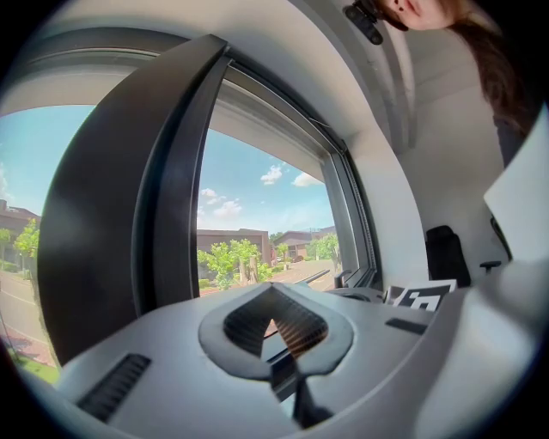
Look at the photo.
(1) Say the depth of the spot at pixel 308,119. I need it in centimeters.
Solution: Roughly 46.7 cm.
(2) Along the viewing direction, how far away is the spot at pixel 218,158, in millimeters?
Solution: About 380 mm.
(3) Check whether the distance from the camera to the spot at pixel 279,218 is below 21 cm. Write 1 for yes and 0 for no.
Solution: 0
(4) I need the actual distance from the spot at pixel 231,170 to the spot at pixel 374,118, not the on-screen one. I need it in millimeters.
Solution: Approximately 894 mm.
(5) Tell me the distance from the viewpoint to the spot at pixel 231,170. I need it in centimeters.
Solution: That's 40.7 cm.
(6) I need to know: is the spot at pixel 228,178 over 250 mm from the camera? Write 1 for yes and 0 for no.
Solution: 1
